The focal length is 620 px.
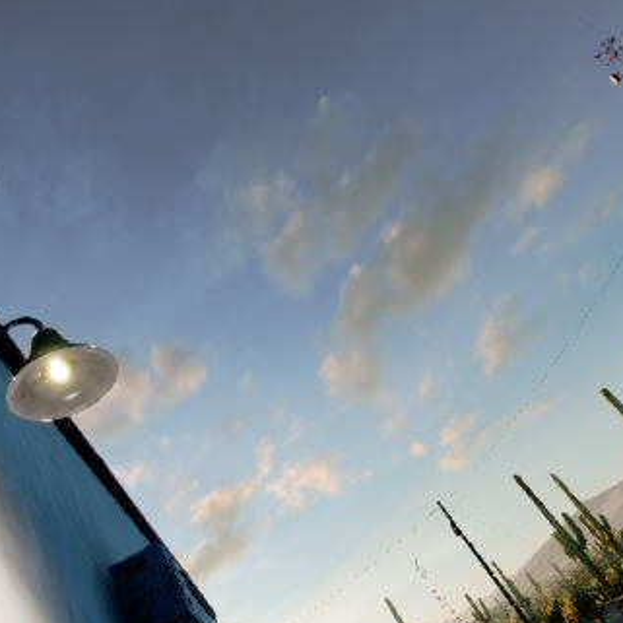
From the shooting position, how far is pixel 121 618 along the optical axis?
3.99m

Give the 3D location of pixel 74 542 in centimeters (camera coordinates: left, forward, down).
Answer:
(150, 373, 146)

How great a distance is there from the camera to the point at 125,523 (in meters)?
6.46

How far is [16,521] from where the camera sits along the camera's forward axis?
9.12 ft

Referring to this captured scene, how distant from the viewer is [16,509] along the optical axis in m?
2.87

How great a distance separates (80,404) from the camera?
2668mm

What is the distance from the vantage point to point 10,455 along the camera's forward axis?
3.25 metres

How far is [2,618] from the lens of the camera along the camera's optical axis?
6.84ft

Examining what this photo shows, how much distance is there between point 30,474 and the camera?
346 cm

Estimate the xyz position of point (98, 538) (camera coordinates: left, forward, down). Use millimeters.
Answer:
(1640, 4538, 1738)

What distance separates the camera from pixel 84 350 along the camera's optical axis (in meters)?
2.48

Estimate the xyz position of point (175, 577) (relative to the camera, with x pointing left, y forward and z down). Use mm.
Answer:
(958, 4166, 1853)

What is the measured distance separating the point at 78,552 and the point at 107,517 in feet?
6.16
